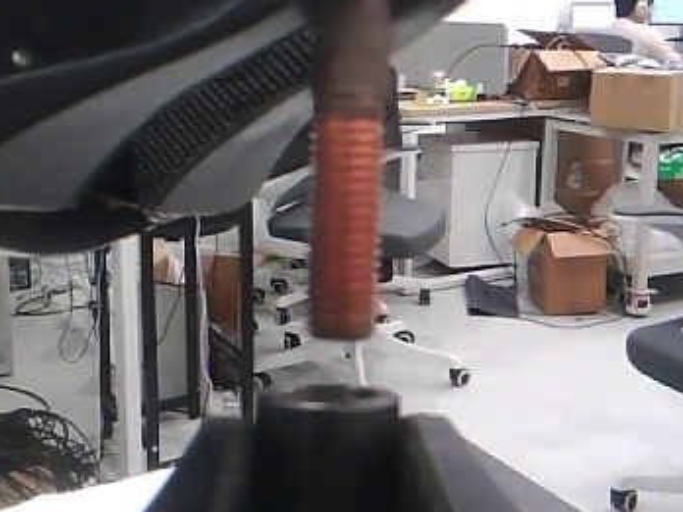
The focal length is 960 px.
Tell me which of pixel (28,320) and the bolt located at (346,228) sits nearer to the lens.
the bolt located at (346,228)
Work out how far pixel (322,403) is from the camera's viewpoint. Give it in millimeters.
108 millimeters
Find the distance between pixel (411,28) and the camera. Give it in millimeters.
116 millimeters
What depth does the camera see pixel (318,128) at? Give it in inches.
4.3 inches
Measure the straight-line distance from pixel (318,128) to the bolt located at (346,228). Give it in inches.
0.5 inches
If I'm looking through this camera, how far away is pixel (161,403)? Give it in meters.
2.556 meters
